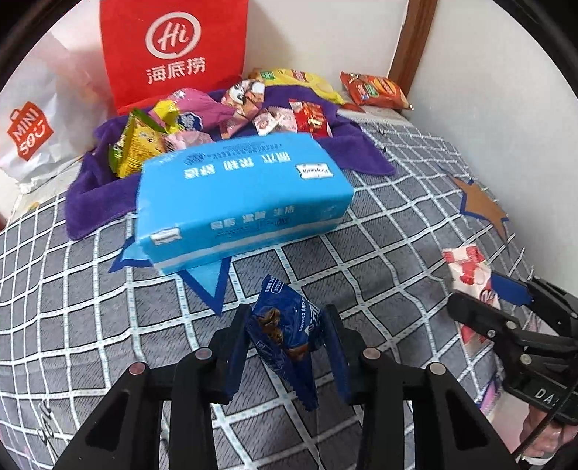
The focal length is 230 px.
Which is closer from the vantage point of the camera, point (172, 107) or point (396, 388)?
point (396, 388)

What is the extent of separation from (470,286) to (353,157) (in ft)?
0.64

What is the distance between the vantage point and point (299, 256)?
0.616 feet

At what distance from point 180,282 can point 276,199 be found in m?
0.10

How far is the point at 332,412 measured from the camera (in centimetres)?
11.3

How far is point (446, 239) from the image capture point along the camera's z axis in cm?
21.9

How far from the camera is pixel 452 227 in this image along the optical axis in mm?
229

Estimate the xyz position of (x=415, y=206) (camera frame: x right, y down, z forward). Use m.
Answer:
(0.151, -0.037, 0.242)

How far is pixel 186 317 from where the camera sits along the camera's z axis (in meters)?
0.14

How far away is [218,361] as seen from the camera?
0.234 ft

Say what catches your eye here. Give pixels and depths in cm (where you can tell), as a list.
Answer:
- checked bedsheet (364, 262): 19.0 cm
- light blue tissue pack (243, 196): 14.1 cm
- purple towel (102, 203): 16.4 cm
- dark blue chocolate-chip cookie packet (287, 322): 10.5 cm
- white plastic bag (28, 133)
- red paper bag (172, 52)

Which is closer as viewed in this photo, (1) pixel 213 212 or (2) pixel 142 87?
(1) pixel 213 212

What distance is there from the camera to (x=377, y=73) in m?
0.50

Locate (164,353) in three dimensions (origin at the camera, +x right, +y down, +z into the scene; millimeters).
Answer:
(-86, 80, 124)

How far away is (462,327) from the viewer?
10.5cm

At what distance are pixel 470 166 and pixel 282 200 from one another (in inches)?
22.41

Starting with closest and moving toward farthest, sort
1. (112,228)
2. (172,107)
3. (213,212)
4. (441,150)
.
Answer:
(213,212), (112,228), (172,107), (441,150)

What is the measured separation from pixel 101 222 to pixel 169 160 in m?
0.11
